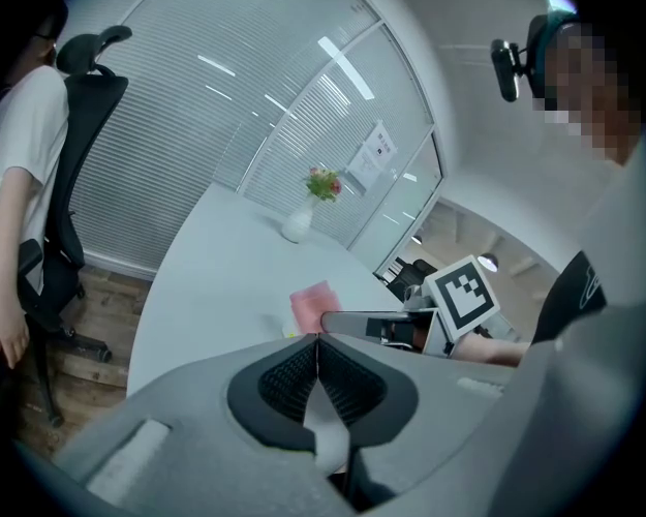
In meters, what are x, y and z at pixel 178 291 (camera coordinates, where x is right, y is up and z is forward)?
(-0.186, -0.042, 0.156)

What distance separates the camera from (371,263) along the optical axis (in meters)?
2.054

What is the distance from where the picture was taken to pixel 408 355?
72 mm

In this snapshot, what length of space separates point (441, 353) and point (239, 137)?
103.3 centimetres

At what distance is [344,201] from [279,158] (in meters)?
0.609

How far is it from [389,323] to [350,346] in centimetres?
8.0

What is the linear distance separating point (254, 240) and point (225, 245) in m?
0.114

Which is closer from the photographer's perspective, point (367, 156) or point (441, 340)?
point (441, 340)

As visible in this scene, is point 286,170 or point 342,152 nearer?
point 286,170

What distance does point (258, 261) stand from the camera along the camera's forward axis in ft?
1.126

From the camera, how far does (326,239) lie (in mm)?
1124

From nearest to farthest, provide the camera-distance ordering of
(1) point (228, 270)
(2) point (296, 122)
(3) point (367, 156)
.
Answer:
(1) point (228, 270) < (2) point (296, 122) < (3) point (367, 156)

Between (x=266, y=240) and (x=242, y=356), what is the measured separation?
439mm

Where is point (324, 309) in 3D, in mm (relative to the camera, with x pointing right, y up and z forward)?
(1, -68, 199)

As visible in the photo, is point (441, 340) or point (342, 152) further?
point (342, 152)

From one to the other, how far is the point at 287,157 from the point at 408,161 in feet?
4.113

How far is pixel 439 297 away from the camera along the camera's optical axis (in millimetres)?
122

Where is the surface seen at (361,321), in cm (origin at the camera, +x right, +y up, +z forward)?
(4.1, -6.8, 15.9)

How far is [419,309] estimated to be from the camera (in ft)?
0.429

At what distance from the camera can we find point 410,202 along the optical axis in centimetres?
179.3

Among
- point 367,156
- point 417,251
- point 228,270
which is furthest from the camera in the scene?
point 417,251

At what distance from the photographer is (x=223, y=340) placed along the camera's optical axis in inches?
5.85

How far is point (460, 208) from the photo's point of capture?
1854 mm
